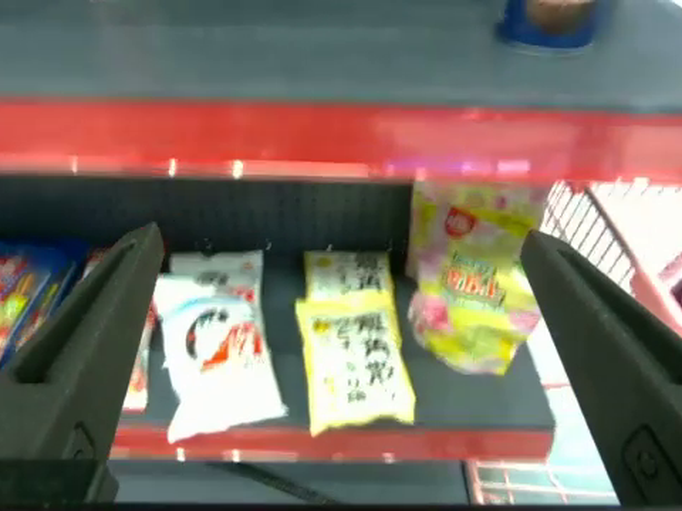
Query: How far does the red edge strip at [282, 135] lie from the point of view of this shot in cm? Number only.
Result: 23.8
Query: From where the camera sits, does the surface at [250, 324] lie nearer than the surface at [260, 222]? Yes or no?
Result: Yes.
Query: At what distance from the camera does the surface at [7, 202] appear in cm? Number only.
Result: 58.1
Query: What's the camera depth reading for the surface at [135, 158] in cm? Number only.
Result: 24.2
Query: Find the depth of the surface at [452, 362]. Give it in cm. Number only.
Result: 53.8
